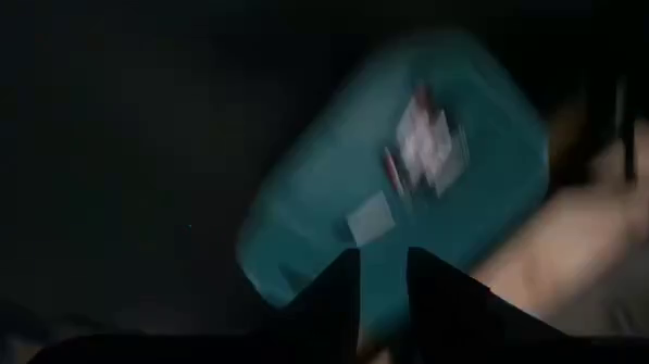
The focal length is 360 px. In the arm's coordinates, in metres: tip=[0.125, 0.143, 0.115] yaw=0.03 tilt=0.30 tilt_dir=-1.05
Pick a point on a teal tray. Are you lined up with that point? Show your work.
Teal tray: pixel (402, 185)
Going straight down, the gripper lands at: (341, 115)
Gap right in the image: about 0.037 m
Gap up in the image: about -0.045 m
Image right, in the arm's axes = (cos(yaw), sin(yaw)) = (cos(0.03), sin(0.03)) = (1.000, 0.030)
Image up, in the arm's axes = (-sin(yaw), cos(yaw)) = (-0.030, 1.000)
Move = gap right * image right + gap up * image up = 0.037 * (1.000, 0.030) + (-0.045) * (-0.030, 1.000) = (0.038, -0.044) m
Target = tip + move = (0.125, 0.143) + (0.038, -0.044) = (0.163, 0.099) m
Length of the move = sqrt(0.038^2 + (-0.044)^2) = 0.058 m
Lined up (within 0.02 m)? 0.058 >= 0.02, so no
